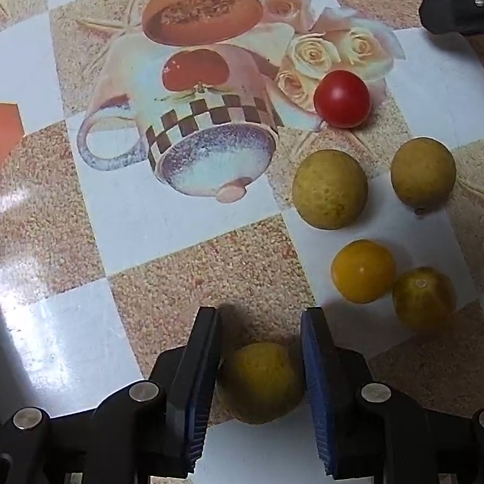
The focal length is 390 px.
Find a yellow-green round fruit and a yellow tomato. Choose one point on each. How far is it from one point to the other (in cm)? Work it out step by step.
Yellow-green round fruit: at (328, 185), depth ≈ 12.3 cm
Yellow tomato: at (363, 270), depth ≈ 12.3 cm
Offset in the image plane ≈ 3.0 cm
Depth offset = 12.3 - 12.3 = 0.0 cm
Straight-line distance = √(offset in the image plane² + depth offset²) = √(3.0² + 0.0²) = 3.0 cm
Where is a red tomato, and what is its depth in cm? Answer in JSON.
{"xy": [342, 100], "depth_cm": 13.3}
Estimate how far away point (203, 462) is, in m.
0.12
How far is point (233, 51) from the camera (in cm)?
15.0
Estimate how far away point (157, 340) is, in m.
0.12
